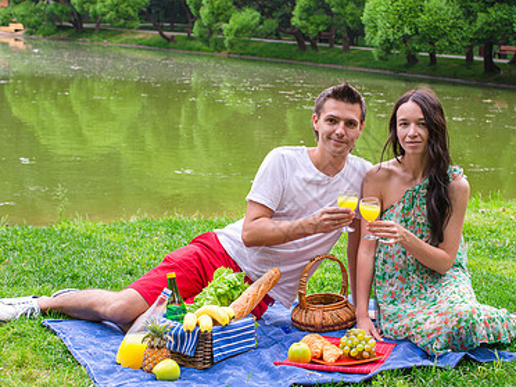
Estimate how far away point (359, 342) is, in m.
3.664
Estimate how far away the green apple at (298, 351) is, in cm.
361.7
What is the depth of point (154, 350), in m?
3.484
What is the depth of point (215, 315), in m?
3.597
